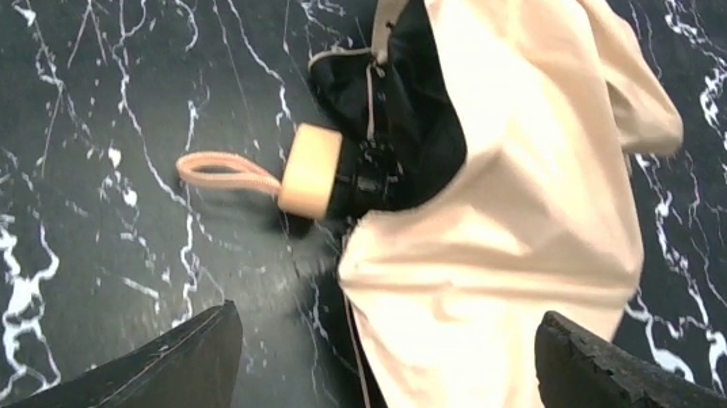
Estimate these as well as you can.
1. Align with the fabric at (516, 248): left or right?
Right, no doubt.
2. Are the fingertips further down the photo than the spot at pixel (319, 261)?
Yes.
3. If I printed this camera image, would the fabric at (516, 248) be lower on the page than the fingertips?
No.
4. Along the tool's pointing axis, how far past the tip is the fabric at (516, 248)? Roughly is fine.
I'd say 3 in.
